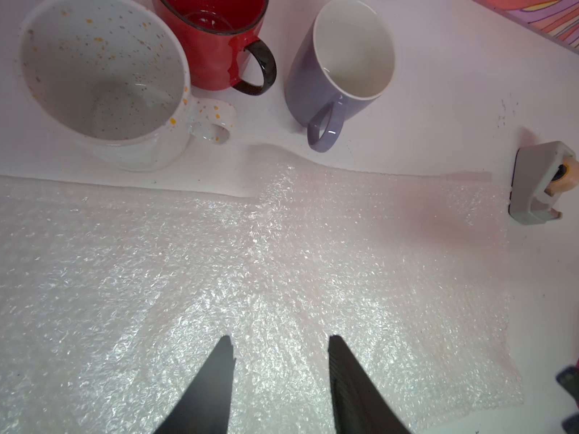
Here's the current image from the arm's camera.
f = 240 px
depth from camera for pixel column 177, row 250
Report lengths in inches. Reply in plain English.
Relative to the camera, pixel column 177, row 250 sits at a depth of 8.8 inches.

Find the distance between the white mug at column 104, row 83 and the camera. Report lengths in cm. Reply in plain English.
The estimated depth of the white mug at column 104, row 83 from the camera is 19.6 centimetres.

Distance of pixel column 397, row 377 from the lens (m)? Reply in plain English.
Pixel column 397, row 377 has a depth from the camera of 0.306 metres.

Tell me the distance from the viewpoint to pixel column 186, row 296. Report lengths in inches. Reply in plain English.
From the viewpoint of this photo, pixel column 186, row 296 is 8.9 inches away.

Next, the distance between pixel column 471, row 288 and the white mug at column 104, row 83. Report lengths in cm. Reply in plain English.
Going straight from pixel column 471, row 288 to the white mug at column 104, row 83 covers 48.9 centimetres.

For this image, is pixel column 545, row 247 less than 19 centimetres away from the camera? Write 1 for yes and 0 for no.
0

